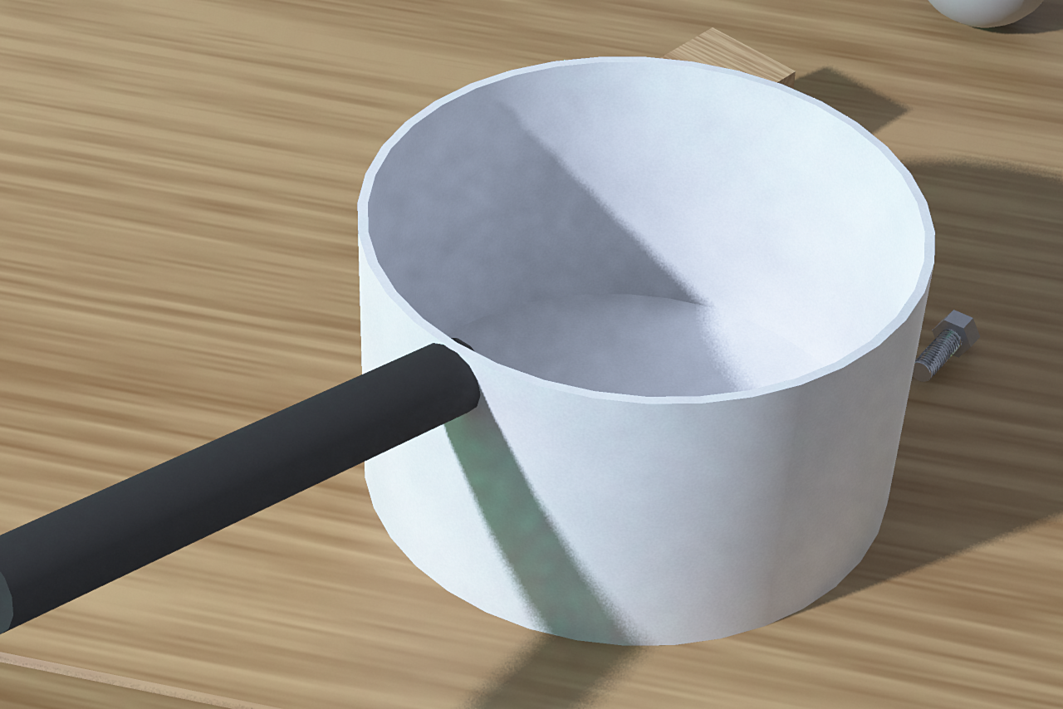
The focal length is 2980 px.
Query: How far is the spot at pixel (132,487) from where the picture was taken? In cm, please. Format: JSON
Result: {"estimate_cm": 74}
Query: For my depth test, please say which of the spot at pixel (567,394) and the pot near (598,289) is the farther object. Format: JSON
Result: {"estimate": "pot near (598,289)"}
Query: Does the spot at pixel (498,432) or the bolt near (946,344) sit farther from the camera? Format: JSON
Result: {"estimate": "bolt near (946,344)"}
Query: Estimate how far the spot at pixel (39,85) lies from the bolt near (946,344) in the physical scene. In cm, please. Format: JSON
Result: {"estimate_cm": 35}
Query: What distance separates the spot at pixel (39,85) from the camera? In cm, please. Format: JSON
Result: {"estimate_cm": 108}
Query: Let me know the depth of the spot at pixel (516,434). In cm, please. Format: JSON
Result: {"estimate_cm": 83}
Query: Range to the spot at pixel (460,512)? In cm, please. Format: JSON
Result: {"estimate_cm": 86}
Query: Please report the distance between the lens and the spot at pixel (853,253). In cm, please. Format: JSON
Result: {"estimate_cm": 94}
